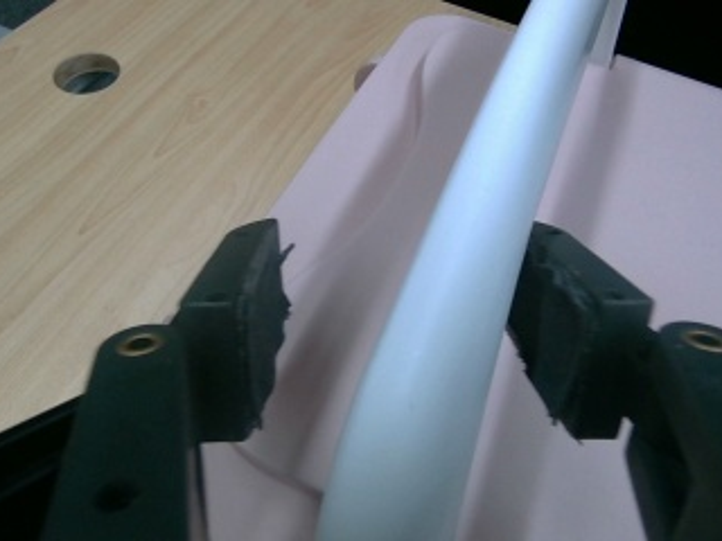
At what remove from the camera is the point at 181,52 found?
0.407 m

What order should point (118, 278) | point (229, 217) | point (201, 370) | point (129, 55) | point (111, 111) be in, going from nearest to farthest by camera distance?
1. point (201, 370)
2. point (118, 278)
3. point (229, 217)
4. point (111, 111)
5. point (129, 55)

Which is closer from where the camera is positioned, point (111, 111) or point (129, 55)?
point (111, 111)

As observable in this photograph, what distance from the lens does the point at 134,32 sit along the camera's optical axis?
416 millimetres

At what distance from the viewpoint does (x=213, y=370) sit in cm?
8.1

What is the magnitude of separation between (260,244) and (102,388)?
4.2cm

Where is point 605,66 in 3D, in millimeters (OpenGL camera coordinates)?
(96, 80, -191)

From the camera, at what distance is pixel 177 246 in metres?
0.311

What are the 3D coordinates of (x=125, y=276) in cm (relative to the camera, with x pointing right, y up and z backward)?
(-14.4, -0.3, -29.8)

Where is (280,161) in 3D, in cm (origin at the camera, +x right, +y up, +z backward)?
(-5.8, 7.9, -35.5)

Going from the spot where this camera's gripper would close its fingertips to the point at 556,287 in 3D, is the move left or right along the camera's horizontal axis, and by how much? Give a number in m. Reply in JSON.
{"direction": "right", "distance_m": 0.030}

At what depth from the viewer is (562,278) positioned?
0.278ft

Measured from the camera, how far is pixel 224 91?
388 mm

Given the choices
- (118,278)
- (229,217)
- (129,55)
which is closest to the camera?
(118,278)

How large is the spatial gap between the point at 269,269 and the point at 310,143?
288 mm

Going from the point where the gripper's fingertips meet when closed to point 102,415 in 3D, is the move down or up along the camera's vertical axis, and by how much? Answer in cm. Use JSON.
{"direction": "down", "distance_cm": 2.3}

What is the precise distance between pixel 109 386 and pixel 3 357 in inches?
10.25

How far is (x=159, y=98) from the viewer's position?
0.378m

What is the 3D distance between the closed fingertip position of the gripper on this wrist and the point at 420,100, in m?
0.112

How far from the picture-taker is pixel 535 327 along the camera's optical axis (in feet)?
0.301

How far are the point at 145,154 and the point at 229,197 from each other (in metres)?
0.073

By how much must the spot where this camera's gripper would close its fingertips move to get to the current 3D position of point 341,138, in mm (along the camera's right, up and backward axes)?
(-12, 47, -84)

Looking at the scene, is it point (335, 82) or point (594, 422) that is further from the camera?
point (335, 82)

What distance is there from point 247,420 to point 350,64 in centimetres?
39.0

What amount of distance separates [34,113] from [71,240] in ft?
0.408

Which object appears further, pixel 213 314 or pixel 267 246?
pixel 267 246

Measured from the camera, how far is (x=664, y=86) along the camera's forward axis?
0.198 m
